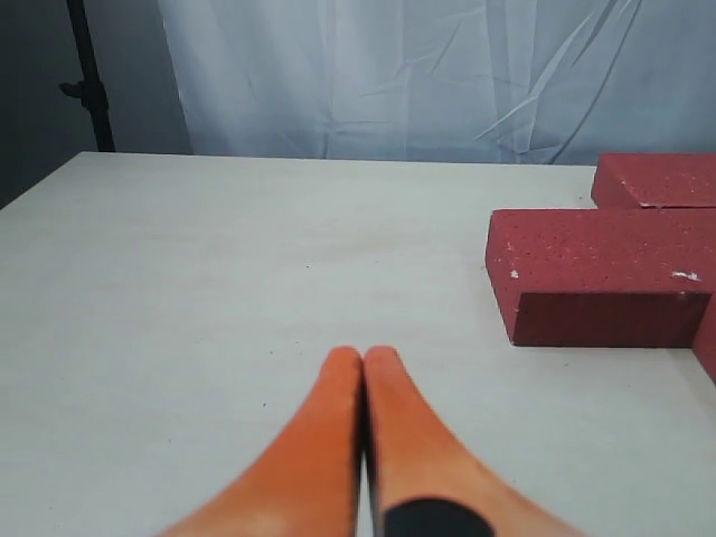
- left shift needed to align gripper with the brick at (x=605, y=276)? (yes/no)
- no
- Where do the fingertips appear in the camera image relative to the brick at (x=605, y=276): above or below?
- below
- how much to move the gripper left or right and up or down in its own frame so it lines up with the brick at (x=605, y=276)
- right: 0.170 m and down: 0.084 m
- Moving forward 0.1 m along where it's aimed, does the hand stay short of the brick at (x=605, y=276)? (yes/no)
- yes
